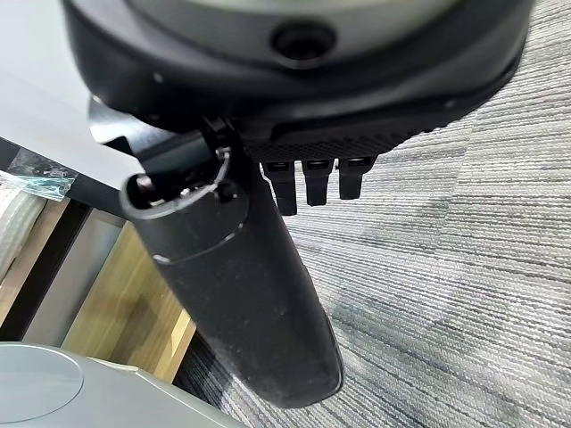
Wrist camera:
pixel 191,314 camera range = 3.1 in
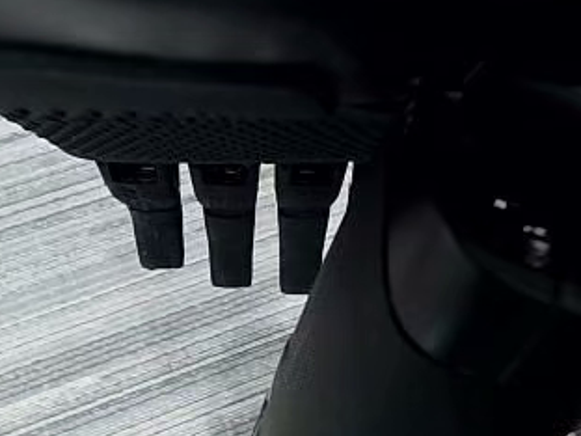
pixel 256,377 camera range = 20.5 in
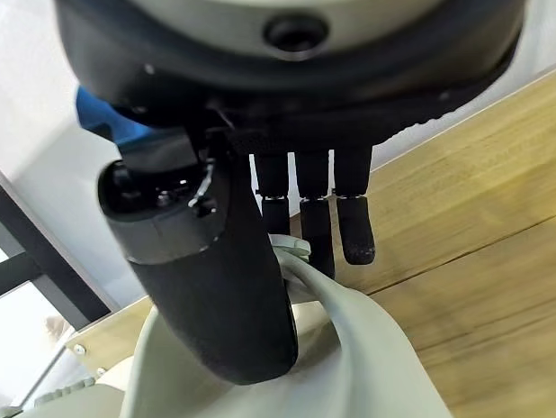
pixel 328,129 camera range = 2.5 in
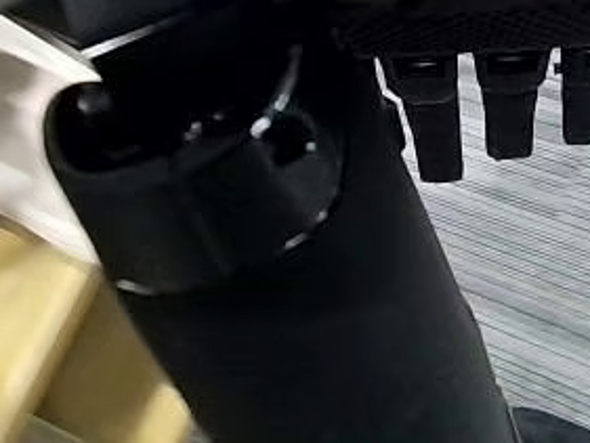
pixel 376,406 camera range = 3.0 in
